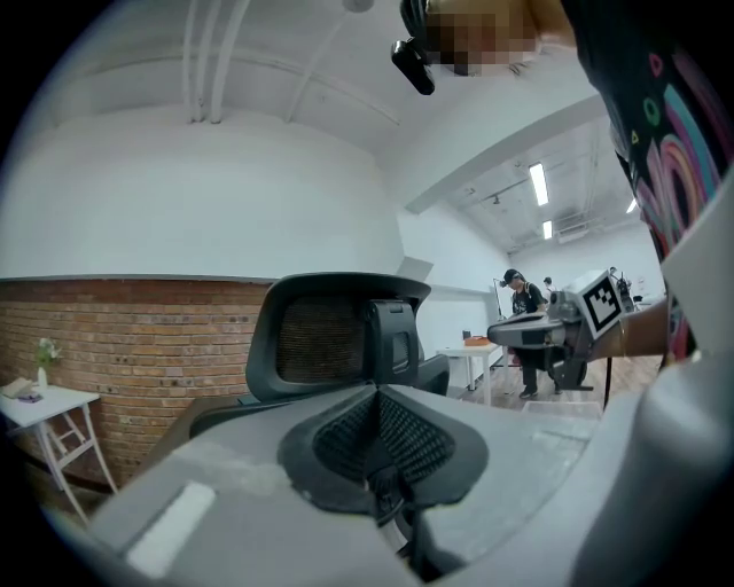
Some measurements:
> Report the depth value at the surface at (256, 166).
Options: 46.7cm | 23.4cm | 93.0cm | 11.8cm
93.0cm
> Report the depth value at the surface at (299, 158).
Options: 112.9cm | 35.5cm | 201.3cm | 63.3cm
112.9cm
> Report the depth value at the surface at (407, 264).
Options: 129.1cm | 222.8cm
129.1cm
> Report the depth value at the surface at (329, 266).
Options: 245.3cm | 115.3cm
115.3cm
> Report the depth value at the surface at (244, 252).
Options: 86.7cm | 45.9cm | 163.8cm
86.7cm
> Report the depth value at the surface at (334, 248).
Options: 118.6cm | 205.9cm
118.6cm
